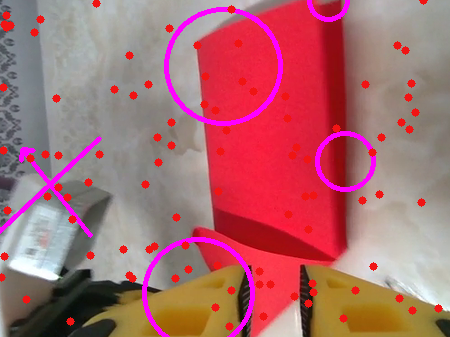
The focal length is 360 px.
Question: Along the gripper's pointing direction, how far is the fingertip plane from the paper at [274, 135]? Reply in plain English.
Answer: Projected onto the approach axis, the distance from the fingertips to the paper at [274, 135] comes to 2.9 inches.

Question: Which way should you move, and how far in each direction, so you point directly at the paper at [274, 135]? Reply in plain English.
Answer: In the plane perpendicular to the gripper's axis, the tool must move to align with the paper at [274, 135] by 0.0 inches left and 0.4 inches up.

